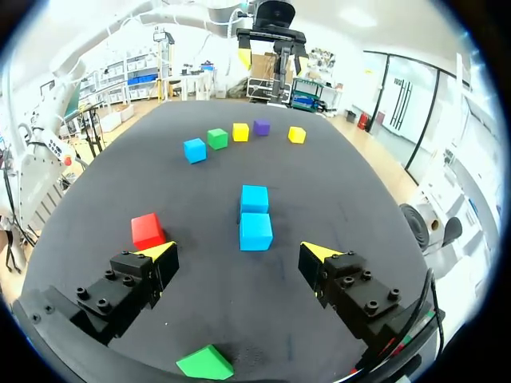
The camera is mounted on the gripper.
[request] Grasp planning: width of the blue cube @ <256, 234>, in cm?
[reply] 3.1 centimetres
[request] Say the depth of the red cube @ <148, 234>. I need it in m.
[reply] 0.138 metres
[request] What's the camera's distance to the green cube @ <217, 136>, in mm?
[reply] 307 millimetres
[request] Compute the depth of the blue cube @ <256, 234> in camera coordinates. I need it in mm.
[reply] 157 millimetres
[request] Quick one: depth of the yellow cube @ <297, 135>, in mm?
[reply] 372 millimetres
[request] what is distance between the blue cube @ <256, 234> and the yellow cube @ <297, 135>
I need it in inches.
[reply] 11.6 inches
